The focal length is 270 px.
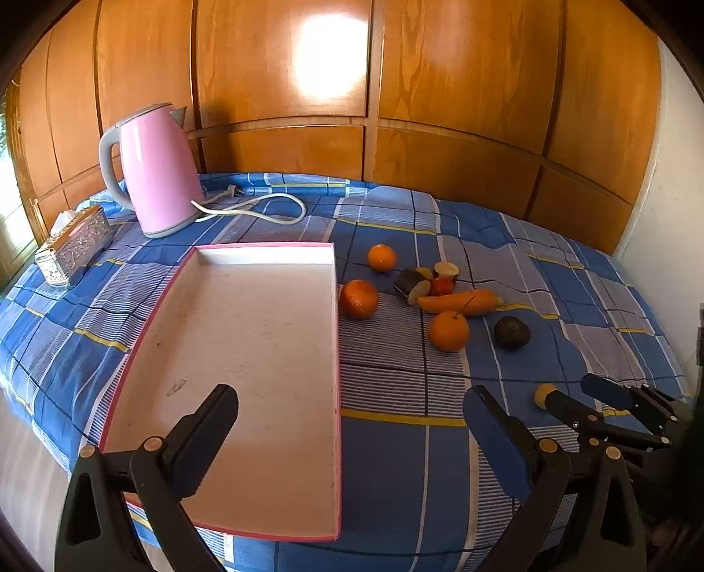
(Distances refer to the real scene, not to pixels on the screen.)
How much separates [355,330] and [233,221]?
1.008 ft

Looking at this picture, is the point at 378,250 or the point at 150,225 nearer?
the point at 378,250

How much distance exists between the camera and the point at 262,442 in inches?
6.89

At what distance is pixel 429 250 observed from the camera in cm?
38.9

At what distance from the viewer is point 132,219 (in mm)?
468

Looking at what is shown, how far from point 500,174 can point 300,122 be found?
430mm

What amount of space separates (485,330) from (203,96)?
26.90 inches

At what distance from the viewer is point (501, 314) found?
29.5cm

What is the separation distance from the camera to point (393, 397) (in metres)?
0.213

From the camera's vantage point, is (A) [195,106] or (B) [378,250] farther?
(A) [195,106]

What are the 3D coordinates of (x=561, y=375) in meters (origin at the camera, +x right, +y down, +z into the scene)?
(0.235, 0.076, 0.225)

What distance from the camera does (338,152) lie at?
1.581 ft

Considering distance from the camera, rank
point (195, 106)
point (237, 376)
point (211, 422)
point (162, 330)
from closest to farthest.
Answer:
point (211, 422), point (237, 376), point (162, 330), point (195, 106)

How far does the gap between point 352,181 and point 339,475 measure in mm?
519

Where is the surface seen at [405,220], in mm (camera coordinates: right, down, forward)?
(93, -144, 431)

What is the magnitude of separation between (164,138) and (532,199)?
0.748 m

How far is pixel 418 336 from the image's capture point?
0.872 feet

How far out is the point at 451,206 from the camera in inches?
18.89

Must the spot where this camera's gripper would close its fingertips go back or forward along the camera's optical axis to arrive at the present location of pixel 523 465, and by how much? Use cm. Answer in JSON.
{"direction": "back", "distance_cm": 7.5}

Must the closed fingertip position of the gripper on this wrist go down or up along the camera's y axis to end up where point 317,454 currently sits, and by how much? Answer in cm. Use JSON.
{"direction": "down", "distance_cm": 7.1}

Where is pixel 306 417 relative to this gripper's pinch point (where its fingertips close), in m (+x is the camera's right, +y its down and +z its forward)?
(-0.033, 0.050, 0.063)

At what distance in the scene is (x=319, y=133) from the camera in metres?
0.456

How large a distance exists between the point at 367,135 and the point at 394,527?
0.587 metres

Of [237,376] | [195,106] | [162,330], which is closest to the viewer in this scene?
[237,376]

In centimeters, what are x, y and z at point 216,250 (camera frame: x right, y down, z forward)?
(-17.0, -7.2, 31.0)

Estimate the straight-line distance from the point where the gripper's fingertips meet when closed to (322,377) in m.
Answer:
0.096

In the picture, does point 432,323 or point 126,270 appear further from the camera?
point 126,270
